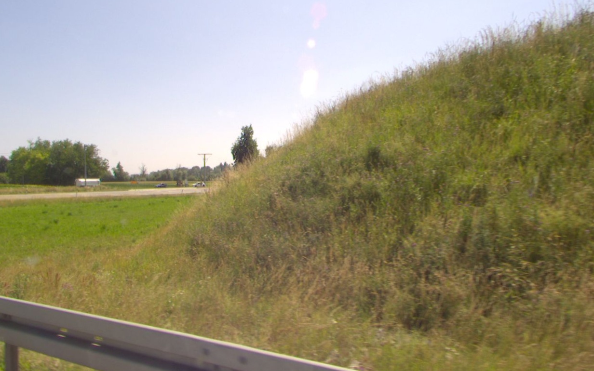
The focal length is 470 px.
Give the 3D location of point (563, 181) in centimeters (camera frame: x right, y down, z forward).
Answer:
(434, -6, 800)

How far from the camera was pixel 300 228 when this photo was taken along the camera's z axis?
33.8ft

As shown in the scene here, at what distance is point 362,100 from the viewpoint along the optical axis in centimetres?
1631

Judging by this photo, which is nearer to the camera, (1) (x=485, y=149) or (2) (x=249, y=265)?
(1) (x=485, y=149)

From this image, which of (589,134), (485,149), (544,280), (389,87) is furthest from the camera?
(389,87)

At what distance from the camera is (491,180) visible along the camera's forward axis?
8.68m

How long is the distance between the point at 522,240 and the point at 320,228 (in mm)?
4146

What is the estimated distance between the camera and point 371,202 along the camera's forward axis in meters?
10.0

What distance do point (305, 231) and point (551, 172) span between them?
4.74 meters

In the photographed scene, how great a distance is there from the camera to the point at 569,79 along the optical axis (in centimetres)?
963

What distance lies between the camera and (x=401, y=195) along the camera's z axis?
31.1ft

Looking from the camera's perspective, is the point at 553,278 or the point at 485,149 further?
the point at 485,149

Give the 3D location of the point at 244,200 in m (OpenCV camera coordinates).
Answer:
(-1.61, 0.45, 14.31)

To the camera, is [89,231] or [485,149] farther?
[89,231]

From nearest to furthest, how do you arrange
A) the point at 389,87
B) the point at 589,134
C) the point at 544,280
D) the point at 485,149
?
the point at 544,280 → the point at 589,134 → the point at 485,149 → the point at 389,87

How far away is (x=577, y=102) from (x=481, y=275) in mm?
4192

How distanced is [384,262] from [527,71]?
5871 mm

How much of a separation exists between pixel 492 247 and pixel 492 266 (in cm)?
25

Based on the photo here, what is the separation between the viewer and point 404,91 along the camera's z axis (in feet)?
45.7

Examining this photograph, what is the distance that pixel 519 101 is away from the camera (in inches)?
409

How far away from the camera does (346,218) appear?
9.93 meters

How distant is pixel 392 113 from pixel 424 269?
22.3 feet

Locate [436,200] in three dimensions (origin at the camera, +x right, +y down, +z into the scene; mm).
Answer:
(2561, 262, 8883)
